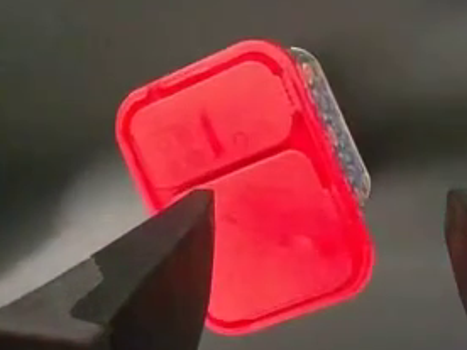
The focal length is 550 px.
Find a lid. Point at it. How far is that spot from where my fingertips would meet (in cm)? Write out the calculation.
Where the fingertips would meet: pixel (333, 210), depth ≈ 11.0 cm
Lid: pixel (219, 125), depth ≈ 13.0 cm
Ahead = object depth − fingertip depth = 13.0 − 11.0 = 2.0 cm
Right of the fingertips ≈ -2.5 cm
Down from the fingertips ≈ -1.6 cm
Straight-line distance = √(ahead² + right² + down²) = √(2.0² + (-2.5)² + (-1.6)²) = 3.6 cm
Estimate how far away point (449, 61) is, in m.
0.20
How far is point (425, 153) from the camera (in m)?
0.20
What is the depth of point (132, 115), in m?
0.13
